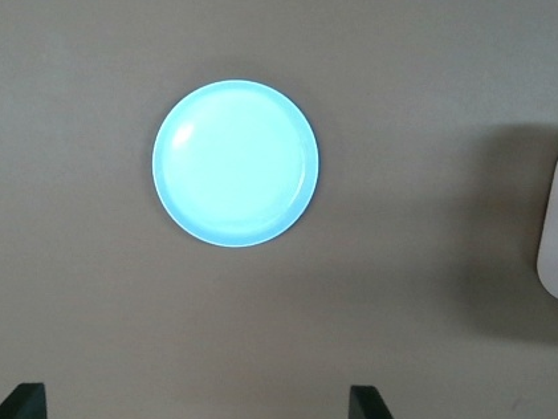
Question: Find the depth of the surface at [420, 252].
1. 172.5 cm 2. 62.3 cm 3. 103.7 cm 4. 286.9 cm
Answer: 2.

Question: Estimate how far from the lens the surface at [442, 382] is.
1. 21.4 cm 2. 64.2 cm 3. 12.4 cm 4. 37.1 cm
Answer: 2.

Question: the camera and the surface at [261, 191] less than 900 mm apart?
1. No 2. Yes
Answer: 2.

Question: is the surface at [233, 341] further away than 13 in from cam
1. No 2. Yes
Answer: 2.

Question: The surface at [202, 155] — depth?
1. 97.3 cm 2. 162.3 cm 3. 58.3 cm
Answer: 3.

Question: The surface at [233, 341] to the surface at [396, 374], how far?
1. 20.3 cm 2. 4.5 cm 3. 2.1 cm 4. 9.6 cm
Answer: 1.

